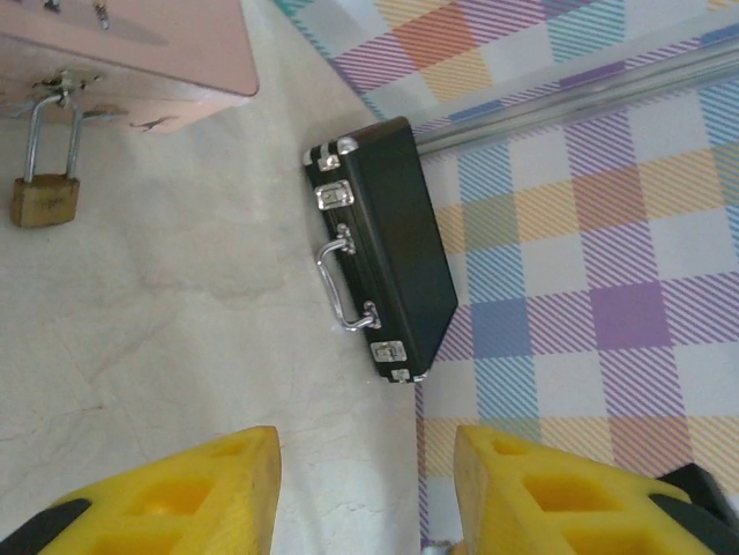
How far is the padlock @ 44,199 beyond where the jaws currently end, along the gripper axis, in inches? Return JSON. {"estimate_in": 6.4}
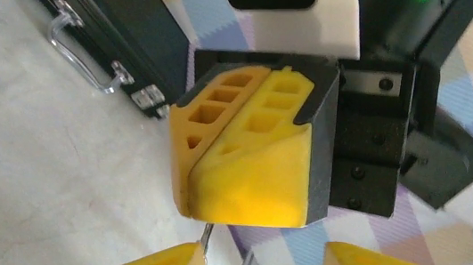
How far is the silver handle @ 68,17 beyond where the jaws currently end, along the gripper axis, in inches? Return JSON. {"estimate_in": 13.7}
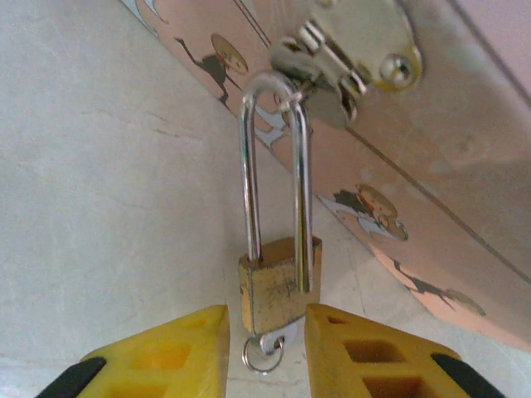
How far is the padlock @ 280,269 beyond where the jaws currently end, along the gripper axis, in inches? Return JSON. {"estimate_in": 0.5}
